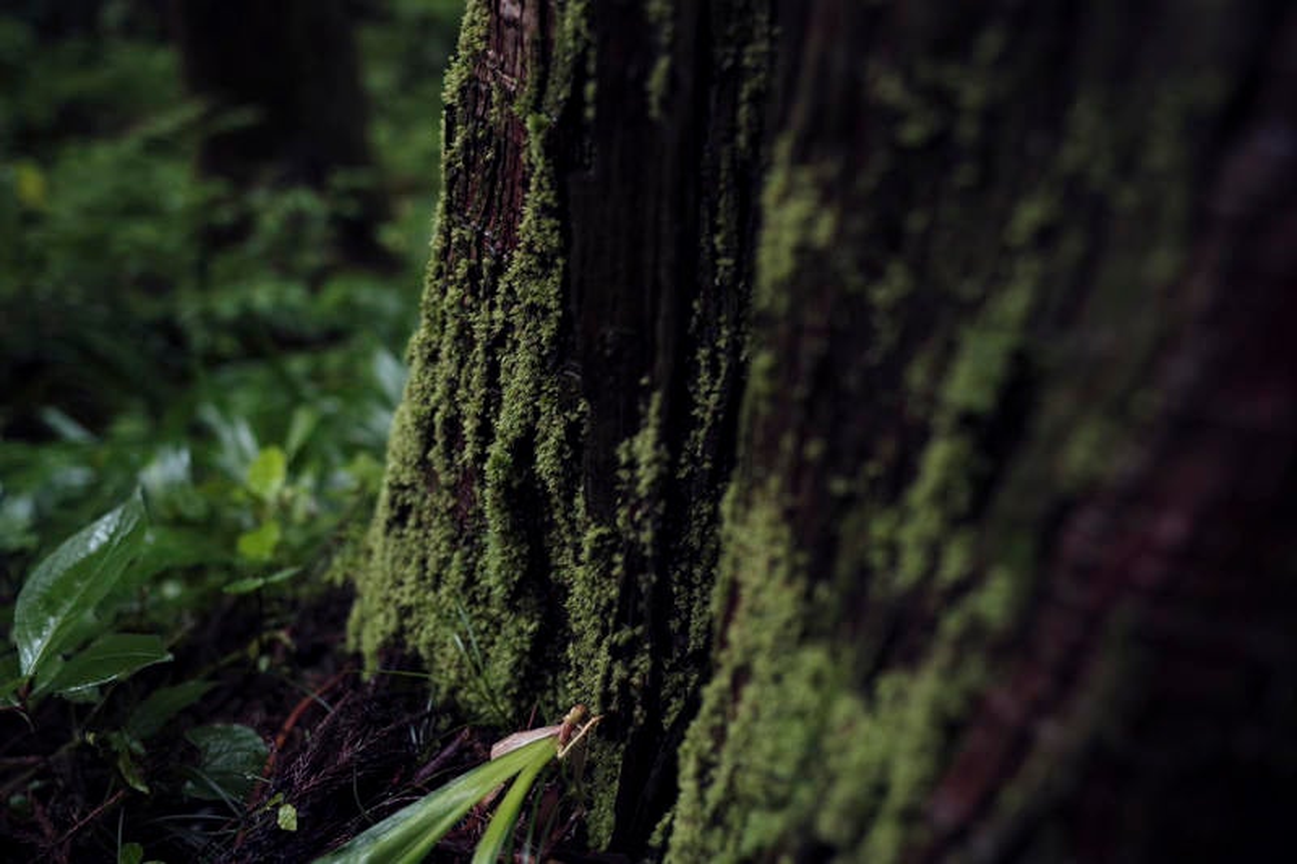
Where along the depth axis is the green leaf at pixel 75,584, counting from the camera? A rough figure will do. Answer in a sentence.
Along the camera's viewing axis, the green leaf at pixel 75,584 is 0.60 m out.
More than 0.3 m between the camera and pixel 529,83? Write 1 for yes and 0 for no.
1
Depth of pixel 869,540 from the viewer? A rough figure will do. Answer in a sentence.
The distance from the camera to pixel 869,540 comes out to 0.40 m.
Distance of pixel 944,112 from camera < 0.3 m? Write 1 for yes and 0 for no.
0
